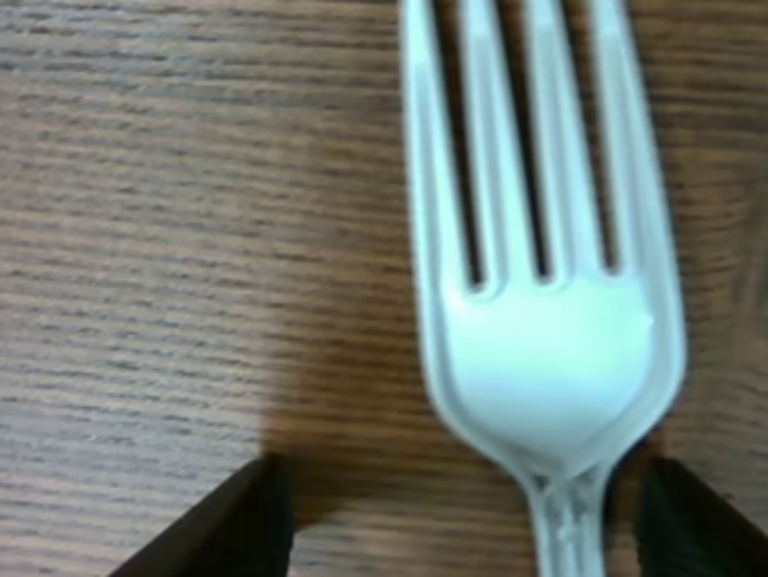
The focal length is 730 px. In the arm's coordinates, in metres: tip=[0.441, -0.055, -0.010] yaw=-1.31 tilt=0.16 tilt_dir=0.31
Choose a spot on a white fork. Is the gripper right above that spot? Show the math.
White fork: pixel (551, 346)
Spot straight below the gripper: (463, 481)
Gap right in the image ~ 0.010 m
Gap up in the image ~ 0.022 m
Image right, in the arm's axes = (cos(yaw), sin(yaw)) = (cos(-1.31), sin(-1.31)) = (0.258, -0.966)
Image up, in the arm's axes = (-sin(yaw), cos(yaw)) = (0.966, 0.258)
Move = gap right * image right + gap up * image up = 0.010 * (0.258, -0.966) + 0.022 * (0.966, 0.258) = (0.024, -0.004) m
Target = tip + move = (0.441, -0.055) + (0.024, -0.004) = (0.465, -0.059) m
Length of the move = sqrt(0.024**2 + (-0.004)**2) = 0.024 m
Lined up (within 0.02 m)? 0.024 >= 0.02, so no
